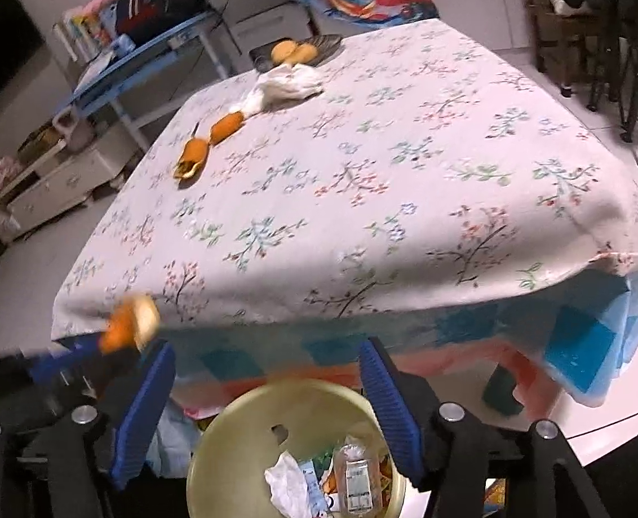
Range to the spot at pixel (420, 466)? A rough figure will do.
65 mm

How much distance lies between the spot at pixel (503, 353) and the spot at pixel (420, 466), point to point? A rough figure will do.
330 mm

Let me know whether the spot at pixel (503, 353) is farther from the camera than 800 mm. Return a boolean.
False

Now determine: the spot at pixel (94, 252) or the spot at pixel (561, 313), which is farther from the camera?
The spot at pixel (94, 252)

